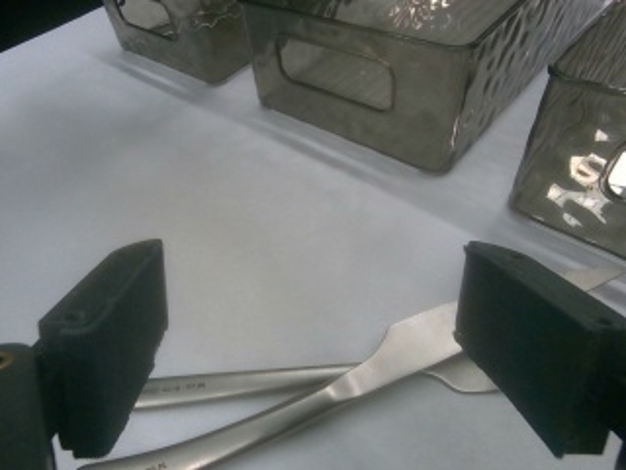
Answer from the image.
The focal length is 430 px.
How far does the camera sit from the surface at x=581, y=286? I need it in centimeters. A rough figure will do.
about 20 centimeters

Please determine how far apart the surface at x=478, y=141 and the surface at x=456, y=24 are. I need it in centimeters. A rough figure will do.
about 15 centimeters

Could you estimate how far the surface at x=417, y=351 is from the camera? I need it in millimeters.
about 173 millimeters

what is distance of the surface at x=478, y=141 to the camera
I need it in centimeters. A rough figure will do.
about 27 centimeters

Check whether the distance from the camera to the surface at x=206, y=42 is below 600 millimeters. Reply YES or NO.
YES

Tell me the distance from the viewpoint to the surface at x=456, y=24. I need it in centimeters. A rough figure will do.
about 36 centimeters

